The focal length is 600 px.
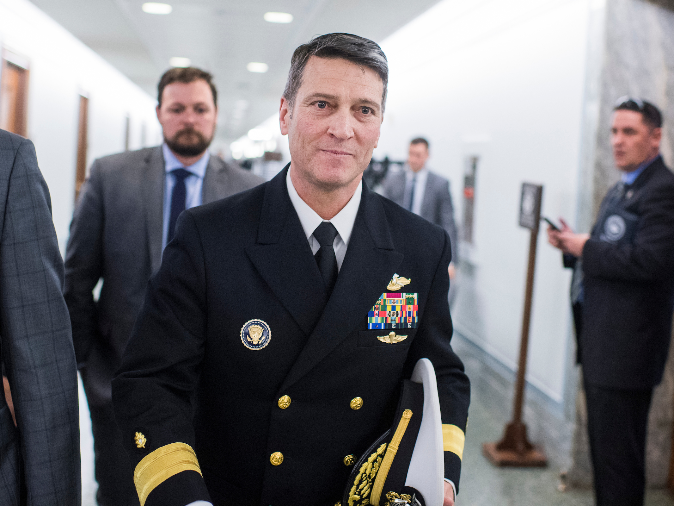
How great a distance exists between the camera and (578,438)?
329cm

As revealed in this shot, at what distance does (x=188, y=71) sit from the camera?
8.11 feet

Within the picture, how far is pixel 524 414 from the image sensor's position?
4.06 meters

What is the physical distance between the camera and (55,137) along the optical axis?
26.5 feet

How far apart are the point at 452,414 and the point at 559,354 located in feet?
9.19

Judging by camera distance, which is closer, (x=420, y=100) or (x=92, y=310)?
(x=92, y=310)

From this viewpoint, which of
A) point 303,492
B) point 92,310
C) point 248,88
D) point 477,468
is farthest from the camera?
point 248,88

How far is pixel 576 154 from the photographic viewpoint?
376cm

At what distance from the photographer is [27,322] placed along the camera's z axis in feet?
3.86

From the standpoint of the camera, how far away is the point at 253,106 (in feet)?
59.5

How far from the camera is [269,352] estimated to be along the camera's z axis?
4.03 feet

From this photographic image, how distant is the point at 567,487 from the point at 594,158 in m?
1.80

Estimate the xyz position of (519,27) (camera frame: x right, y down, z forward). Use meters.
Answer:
(1.44, -1.78, 4.77)

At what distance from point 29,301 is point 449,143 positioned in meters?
5.68

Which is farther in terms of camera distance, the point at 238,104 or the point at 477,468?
the point at 238,104

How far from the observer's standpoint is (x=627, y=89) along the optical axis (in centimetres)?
320

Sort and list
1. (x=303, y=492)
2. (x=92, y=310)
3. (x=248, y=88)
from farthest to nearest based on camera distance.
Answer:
1. (x=248, y=88)
2. (x=92, y=310)
3. (x=303, y=492)

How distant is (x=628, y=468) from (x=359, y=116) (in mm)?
2338

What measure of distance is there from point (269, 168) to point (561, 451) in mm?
4673

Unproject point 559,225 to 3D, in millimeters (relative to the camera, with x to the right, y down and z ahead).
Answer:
(1429, -175, 3886)

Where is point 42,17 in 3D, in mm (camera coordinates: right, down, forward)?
(-3441, -2752, 7042)

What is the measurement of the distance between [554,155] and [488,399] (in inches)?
77.5

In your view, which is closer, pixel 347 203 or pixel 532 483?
pixel 347 203
